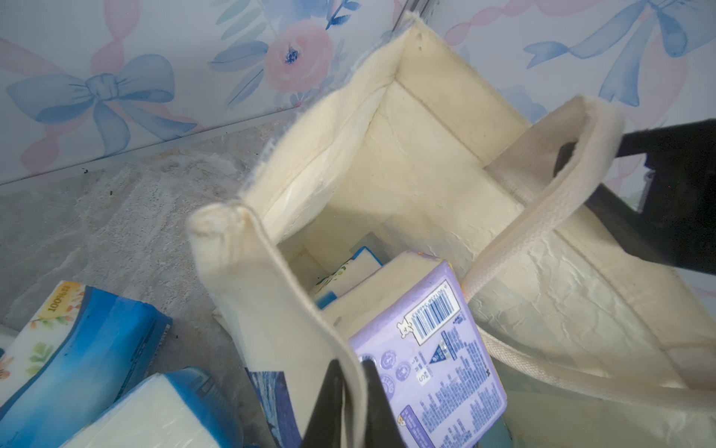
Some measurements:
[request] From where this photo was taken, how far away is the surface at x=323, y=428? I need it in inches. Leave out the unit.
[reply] 2.5
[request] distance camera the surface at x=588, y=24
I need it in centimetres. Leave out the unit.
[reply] 35.4
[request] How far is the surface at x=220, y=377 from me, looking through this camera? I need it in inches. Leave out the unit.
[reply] 11.0
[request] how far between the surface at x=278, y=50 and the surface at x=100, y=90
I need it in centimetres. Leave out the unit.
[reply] 22.5
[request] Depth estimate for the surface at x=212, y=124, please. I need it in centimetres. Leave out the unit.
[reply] 40.4
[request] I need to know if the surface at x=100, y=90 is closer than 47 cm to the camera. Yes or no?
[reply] Yes
